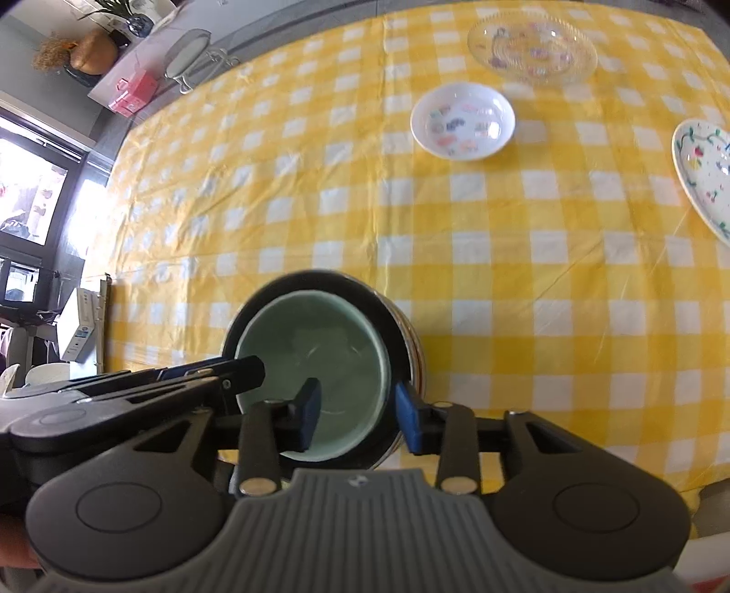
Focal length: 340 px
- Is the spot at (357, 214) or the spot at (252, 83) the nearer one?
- The spot at (357, 214)
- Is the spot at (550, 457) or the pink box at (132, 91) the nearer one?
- The spot at (550, 457)
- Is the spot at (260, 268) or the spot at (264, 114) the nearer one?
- The spot at (260, 268)
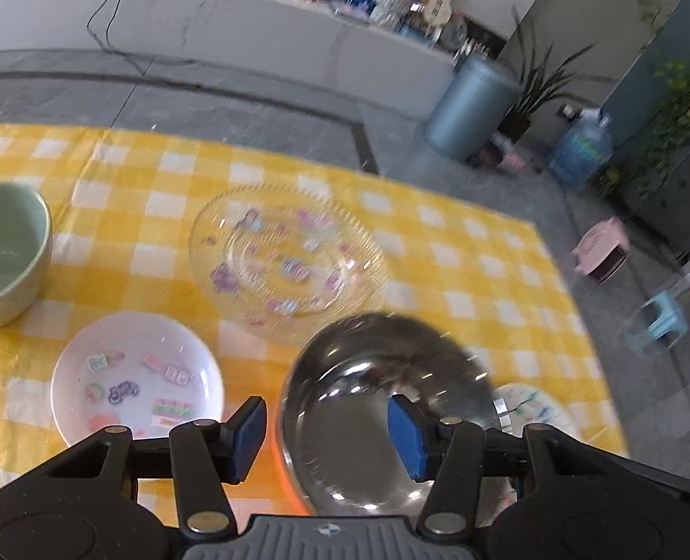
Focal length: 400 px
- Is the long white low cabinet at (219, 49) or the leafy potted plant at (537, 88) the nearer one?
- The long white low cabinet
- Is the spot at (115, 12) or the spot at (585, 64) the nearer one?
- The spot at (115, 12)
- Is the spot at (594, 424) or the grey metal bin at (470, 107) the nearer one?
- The spot at (594, 424)
